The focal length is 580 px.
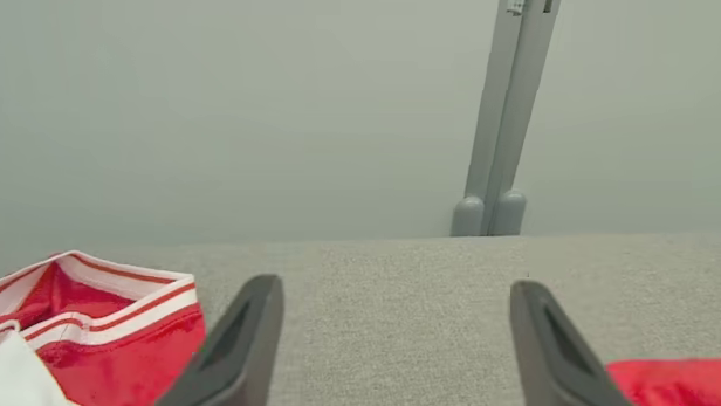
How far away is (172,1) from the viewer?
55.1cm

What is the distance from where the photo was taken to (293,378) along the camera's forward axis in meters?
0.280

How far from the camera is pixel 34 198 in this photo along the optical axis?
24.24 inches

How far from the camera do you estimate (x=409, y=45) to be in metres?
0.613

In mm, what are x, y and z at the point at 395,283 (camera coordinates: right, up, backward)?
(22, -52, -360)

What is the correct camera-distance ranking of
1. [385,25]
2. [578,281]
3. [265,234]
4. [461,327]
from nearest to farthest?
[461,327] < [578,281] < [385,25] < [265,234]

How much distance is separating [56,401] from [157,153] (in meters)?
0.425

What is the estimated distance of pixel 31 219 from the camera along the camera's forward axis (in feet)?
2.054

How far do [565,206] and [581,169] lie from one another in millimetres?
55

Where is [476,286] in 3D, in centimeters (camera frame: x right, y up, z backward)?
(7.5, -5.4, -36.1)

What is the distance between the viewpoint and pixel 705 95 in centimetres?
71.1

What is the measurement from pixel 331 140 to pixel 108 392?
43.1cm

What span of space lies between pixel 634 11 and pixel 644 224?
30.5 cm

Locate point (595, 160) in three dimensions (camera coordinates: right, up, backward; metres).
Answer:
(0.301, 0.054, -0.733)

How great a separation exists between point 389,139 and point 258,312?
577mm

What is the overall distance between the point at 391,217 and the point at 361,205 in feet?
0.145

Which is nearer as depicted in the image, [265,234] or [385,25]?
[385,25]

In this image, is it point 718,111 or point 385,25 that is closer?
point 385,25

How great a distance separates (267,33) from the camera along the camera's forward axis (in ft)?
1.907

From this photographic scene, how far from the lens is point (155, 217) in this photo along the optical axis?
2.142ft

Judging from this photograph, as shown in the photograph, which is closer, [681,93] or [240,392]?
[240,392]

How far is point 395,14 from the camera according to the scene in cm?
59.5

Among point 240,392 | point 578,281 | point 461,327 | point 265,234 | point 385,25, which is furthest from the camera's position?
point 265,234
